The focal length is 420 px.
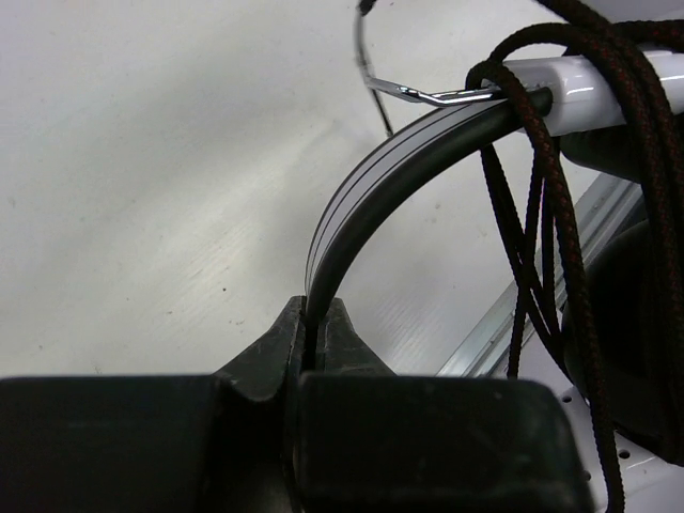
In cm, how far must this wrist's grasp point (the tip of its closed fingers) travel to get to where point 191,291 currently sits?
23.2

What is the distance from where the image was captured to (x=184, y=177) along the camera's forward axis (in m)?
0.370

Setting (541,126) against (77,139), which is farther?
(77,139)

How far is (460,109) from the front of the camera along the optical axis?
4.17 inches

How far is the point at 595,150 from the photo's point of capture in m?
0.125

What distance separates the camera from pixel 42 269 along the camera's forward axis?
32.8 centimetres

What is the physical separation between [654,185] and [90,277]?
1.187 ft

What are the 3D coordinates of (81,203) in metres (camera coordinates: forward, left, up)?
(0.346, 0.210, 0.047)

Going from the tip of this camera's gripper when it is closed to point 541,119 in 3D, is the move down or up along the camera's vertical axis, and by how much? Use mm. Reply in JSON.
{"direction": "up", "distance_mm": 49}

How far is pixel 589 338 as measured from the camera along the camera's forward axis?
10.4cm

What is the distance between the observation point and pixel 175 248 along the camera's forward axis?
0.355 meters

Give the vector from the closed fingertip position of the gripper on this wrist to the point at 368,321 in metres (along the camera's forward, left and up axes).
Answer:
(0.231, -0.036, -0.038)

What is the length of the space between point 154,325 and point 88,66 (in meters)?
0.240

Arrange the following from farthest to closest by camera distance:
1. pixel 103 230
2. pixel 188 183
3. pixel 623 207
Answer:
pixel 623 207 > pixel 188 183 > pixel 103 230

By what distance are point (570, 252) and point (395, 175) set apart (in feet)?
0.145

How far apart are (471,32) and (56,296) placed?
50.7 centimetres

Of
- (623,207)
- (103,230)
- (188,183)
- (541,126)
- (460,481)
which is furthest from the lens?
(623,207)

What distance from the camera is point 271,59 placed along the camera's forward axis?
16.40 inches

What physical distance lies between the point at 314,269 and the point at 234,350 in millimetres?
250

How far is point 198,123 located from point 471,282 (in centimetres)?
30.1

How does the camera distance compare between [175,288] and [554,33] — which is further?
[175,288]

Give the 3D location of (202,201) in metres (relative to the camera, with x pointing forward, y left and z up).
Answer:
(0.369, 0.116, 0.052)

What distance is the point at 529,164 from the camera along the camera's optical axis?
461mm

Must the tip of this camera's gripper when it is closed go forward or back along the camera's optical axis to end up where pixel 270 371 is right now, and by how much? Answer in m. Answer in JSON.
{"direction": "back", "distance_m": 0.067}

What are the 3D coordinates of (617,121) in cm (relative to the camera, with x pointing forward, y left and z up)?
(9.9, -6.8, 3.3)

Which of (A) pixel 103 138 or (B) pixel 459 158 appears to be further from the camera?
(A) pixel 103 138

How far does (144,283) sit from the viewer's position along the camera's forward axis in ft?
1.127
